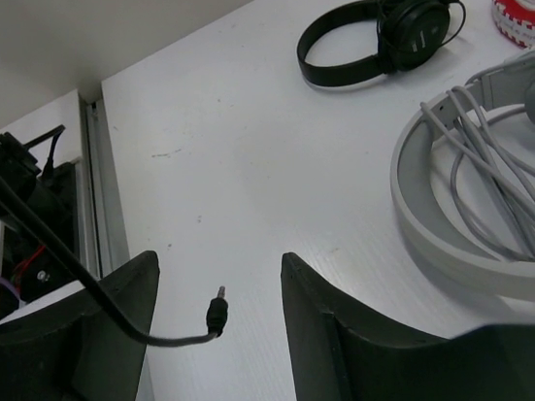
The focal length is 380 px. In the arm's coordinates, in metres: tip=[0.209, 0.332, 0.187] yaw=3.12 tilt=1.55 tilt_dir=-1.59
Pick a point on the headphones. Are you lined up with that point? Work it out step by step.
Headphones: pixel (413, 17)
Spot straight below the gripper: (302, 377)
Offset right in the image ≈ 0.158 m
Offset up in the image ≈ 0.301 m
Image right, in the arm's axes = (cos(yaw), sin(yaw)) = (cos(3.12), sin(3.12)) = (-1.000, 0.022)
Image up, in the arm's axes = (-sin(yaw), cos(yaw)) = (-0.022, -1.000)
Move = offset right × image right + offset up × image up = 0.158 × (-1.000, 0.022) + 0.301 × (-0.022, -1.000) = (-0.165, -0.298) m
Target = tip + move = (0.209, 0.332) + (-0.165, -0.298) = (0.044, 0.034) m
Distance to move = √((-0.165)² + (-0.298)²) = 0.341 m
Lined up (within 0.02 m)? 0.341 ≥ 0.02, so no
